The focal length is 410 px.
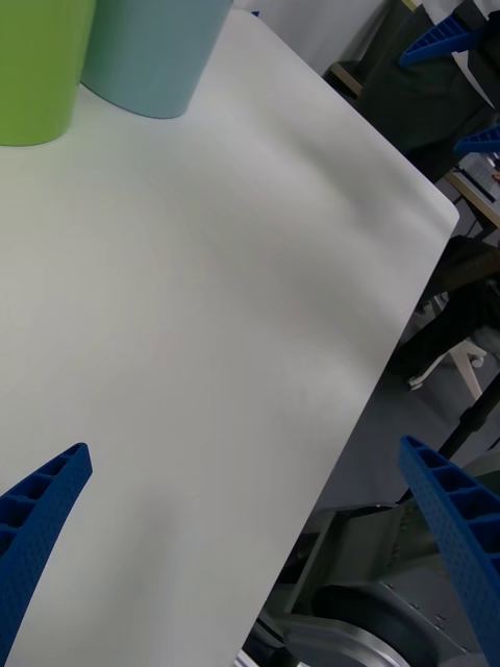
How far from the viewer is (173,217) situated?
0.390 metres

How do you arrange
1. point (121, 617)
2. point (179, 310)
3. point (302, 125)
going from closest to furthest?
point (121, 617) < point (179, 310) < point (302, 125)

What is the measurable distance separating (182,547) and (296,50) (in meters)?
1.249

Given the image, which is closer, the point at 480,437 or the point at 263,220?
the point at 263,220

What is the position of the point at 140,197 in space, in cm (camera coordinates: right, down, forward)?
(-10.2, -13.0, 38.5)

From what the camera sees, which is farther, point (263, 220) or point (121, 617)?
point (263, 220)

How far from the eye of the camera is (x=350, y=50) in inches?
54.72

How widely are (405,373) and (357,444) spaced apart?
0.484 metres

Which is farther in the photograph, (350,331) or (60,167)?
(350,331)

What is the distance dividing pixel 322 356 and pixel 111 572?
249mm

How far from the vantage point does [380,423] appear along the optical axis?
1.588 m

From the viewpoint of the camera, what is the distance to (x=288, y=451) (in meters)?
0.316

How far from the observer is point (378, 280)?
1.694 feet

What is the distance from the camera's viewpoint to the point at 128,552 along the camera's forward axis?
227 millimetres

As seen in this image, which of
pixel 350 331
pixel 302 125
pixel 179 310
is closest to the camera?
pixel 179 310

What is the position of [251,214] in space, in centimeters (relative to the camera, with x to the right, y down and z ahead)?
(0.3, -13.5, 45.6)

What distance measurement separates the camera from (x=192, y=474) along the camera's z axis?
10.55 inches

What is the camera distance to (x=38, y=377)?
25.1 cm

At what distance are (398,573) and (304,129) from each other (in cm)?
62.9

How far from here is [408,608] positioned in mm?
419

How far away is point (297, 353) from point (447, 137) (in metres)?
0.944

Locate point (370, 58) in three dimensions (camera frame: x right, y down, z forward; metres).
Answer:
(0.431, -0.979, 1.434)

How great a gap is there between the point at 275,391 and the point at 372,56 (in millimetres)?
1551
